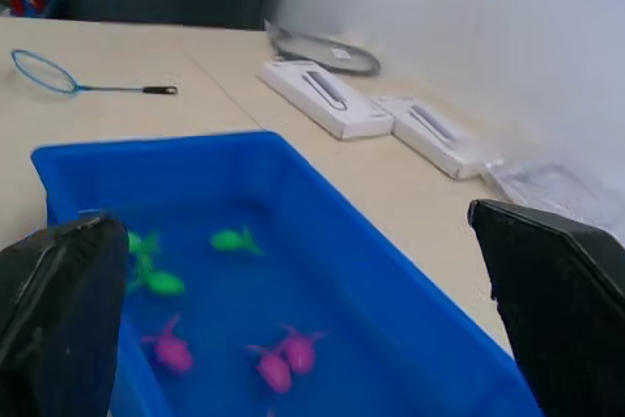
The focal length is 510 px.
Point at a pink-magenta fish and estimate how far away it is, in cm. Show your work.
Location: (297, 348)
Endpoints: (293, 372), (303, 335)
Apparent size = sqrt((303 - 293)^2 + (372 - 335)^2) = 38 px
Physical size ≈ 2.3 cm
Distance = focal length * physical size / apparent size = 510 * 2.3 / 38 = 30.9 cm
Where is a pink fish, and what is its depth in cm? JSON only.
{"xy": [171, 349], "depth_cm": 28.0}
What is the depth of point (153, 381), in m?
0.21
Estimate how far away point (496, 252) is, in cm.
9.1
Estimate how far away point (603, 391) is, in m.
0.07
